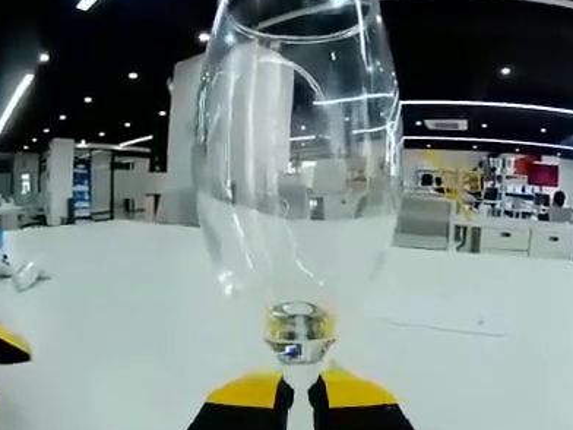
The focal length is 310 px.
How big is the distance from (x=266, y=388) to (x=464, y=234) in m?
2.201

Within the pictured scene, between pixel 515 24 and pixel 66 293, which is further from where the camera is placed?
pixel 515 24

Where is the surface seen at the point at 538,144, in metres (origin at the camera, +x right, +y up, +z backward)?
(4.165, 1.222, -3.795)

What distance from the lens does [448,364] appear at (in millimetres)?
273

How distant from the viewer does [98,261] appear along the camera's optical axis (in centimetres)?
70.8

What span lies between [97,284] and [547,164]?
5.284 metres

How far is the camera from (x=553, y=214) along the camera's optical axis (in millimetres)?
2371

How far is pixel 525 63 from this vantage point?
2614 millimetres

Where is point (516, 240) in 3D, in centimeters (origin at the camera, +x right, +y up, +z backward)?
(154.4, -16.2, -166.3)

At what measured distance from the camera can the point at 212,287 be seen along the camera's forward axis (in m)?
0.559

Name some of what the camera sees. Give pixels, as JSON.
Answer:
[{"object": "glass", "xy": [297, 158]}]

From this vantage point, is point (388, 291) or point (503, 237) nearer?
point (388, 291)

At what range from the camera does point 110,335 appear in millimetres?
326

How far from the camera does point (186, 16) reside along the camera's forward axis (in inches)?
102.36

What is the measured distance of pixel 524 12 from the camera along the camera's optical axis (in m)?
1.803

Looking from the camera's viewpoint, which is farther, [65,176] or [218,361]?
[65,176]

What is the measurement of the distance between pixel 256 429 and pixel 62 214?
251.00 inches
